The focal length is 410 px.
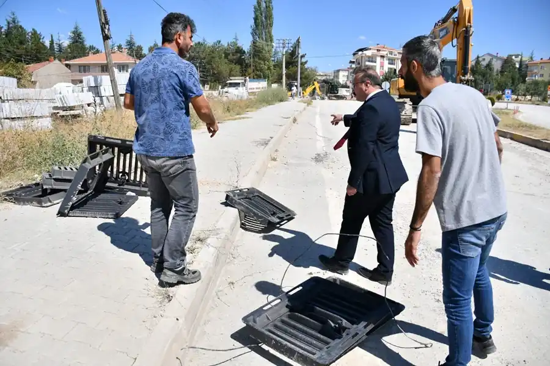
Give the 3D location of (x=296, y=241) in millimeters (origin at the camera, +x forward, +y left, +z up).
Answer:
(5039, -256, -717)

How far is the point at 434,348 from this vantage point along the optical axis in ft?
10.00

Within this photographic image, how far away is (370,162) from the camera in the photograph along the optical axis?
3.66m

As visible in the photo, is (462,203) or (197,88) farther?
(197,88)

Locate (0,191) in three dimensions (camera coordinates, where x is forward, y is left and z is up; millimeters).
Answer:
(5797, 3834, -124)

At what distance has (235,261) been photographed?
14.8 ft

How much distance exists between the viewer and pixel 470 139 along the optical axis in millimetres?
2338

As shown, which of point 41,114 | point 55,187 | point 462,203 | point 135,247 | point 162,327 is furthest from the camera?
point 41,114

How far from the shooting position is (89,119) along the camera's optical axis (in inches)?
418

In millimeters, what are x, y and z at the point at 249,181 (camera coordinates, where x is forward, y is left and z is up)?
(7191, 451, 27)

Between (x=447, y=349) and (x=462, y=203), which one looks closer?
(x=462, y=203)

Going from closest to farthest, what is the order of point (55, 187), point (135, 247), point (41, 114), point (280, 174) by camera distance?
point (135, 247)
point (55, 187)
point (280, 174)
point (41, 114)

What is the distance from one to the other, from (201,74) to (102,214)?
71.3 m

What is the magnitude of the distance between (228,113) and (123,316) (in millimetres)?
18891

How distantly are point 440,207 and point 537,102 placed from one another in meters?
61.8

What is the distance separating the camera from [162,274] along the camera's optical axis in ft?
11.3

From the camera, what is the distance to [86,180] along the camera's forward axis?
555cm

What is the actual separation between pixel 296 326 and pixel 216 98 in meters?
21.0

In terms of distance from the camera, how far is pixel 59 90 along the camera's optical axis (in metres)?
16.0

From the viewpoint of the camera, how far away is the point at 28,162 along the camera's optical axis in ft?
22.5

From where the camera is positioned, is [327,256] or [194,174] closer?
[194,174]

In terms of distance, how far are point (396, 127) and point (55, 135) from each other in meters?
6.49

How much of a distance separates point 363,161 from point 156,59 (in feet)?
6.31
